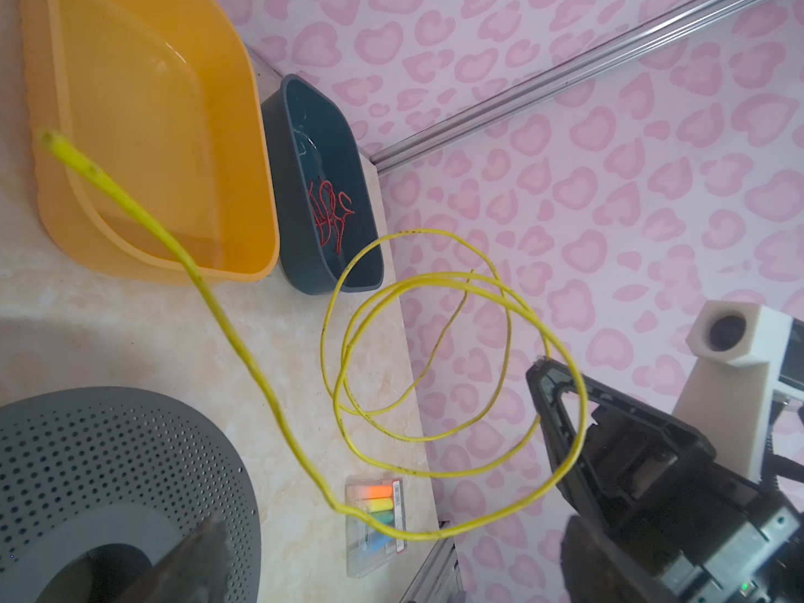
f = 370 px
With respect to the gripper tips, the lateral displacement of the yellow rectangular plastic tub at pixel (140, 78) is 21.1 cm left.
Measured at the fingertips, my distance to the dark grey round perforated disc at pixel (67, 473) is 17.0 cm.
On the wrist cam picture, the yellow rectangular plastic tub at pixel (140, 78) is away from where the fingers aim, vertically, by 12.4 cm up.
From the lens, the yellow rectangular plastic tub at pixel (140, 78) is about 31.6 cm away.
